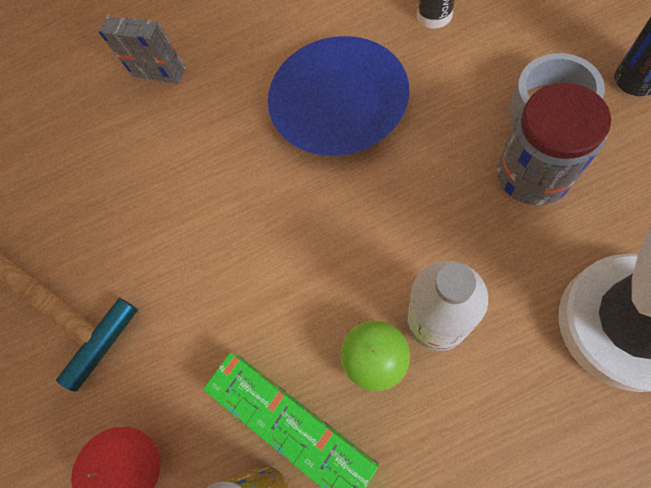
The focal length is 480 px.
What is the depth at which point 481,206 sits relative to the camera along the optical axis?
560 mm

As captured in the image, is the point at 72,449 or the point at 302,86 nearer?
the point at 72,449

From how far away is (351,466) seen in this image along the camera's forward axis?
45.1 centimetres

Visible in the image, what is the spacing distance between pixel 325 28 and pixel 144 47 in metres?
0.249

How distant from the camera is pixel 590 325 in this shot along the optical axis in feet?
1.534

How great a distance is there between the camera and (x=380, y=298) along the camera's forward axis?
54.0cm

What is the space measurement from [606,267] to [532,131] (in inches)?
6.32

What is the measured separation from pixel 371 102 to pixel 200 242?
0.284m

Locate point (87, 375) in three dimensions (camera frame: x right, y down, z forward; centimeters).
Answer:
(-27.0, 14.9, 54.2)

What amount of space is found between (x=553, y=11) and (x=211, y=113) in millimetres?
481

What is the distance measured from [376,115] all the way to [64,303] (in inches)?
17.65

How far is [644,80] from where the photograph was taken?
1.805ft

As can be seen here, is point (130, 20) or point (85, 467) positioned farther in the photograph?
point (130, 20)

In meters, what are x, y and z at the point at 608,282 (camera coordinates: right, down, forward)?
(0.283, 0.039, 0.479)

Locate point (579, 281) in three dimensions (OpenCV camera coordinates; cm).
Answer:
(25.7, 3.8, 48.4)

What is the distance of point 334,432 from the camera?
47.5 cm

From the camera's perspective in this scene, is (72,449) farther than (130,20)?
No

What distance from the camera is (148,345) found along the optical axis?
55.8 cm

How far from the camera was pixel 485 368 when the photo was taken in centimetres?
50.0

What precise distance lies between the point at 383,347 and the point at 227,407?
0.560 ft

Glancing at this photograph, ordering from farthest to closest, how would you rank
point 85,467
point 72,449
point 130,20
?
point 130,20, point 72,449, point 85,467

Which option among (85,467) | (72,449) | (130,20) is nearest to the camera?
(85,467)

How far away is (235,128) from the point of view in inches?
25.34
